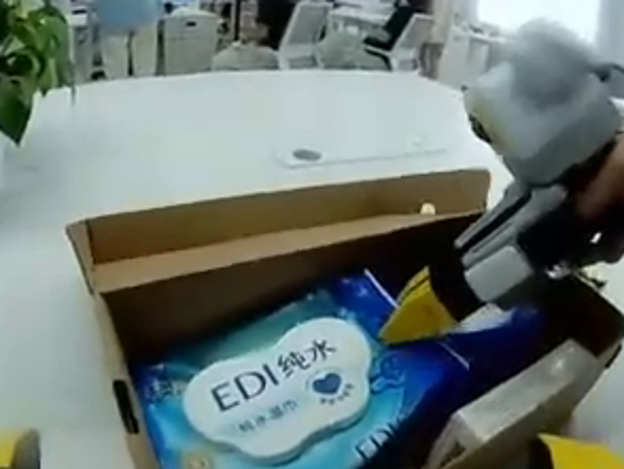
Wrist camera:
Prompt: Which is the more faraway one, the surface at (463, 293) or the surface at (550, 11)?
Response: The surface at (550, 11)

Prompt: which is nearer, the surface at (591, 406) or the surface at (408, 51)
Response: The surface at (591, 406)

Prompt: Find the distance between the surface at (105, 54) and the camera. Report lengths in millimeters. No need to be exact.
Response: 2386mm

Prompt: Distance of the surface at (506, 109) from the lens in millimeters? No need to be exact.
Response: 201mm

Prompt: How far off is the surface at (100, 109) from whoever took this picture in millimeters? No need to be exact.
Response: 766mm

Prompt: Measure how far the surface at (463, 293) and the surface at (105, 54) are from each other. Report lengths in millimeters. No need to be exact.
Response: 2793mm

